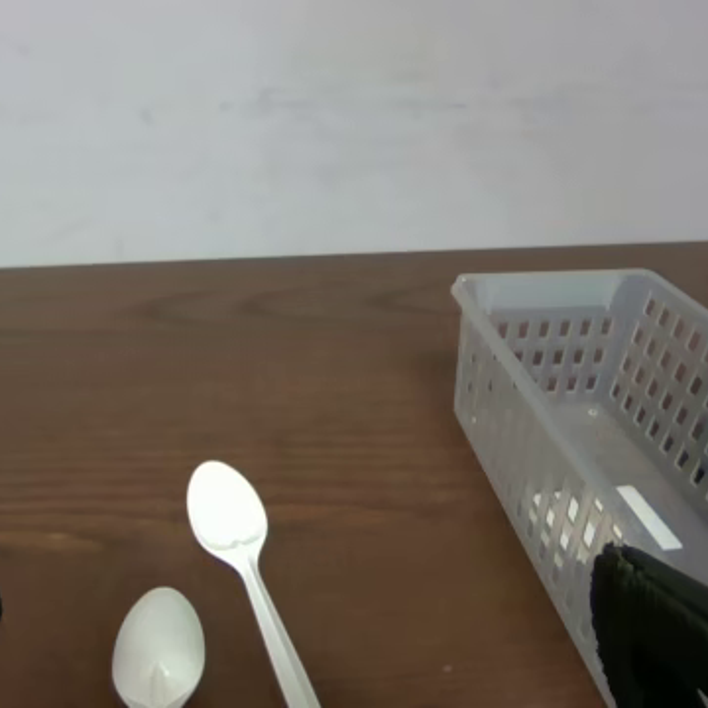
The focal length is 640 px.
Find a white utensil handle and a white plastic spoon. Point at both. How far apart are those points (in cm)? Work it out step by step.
White utensil handle: at (288, 667), depth ≈ 26.0 cm
White plastic spoon: at (160, 649), depth ≈ 26.1 cm
Offset across the image ≈ 5.3 cm
Depth offset = 26.1 - 26.0 = 0.1 cm
Distance = √(offset across the image² + depth offset²) = √(5.3² + 0.1²) = 5.3 cm
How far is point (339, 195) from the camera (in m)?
0.580
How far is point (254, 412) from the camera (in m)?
0.410
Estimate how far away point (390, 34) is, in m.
0.509
